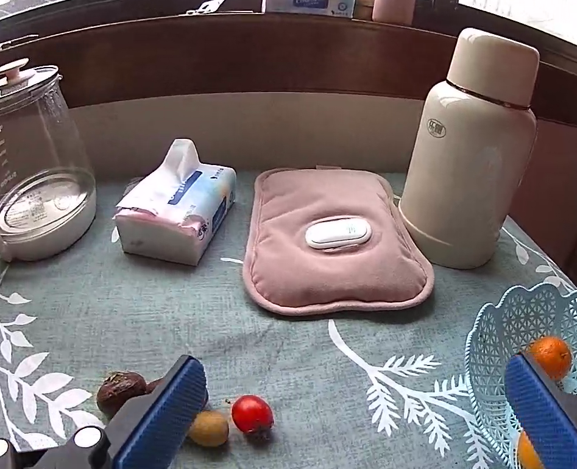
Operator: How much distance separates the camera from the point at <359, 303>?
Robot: 0.303 m
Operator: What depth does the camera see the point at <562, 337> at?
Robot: 0.259 m
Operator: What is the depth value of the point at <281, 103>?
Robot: 0.523 m
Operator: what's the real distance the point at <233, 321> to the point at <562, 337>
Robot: 0.289 m
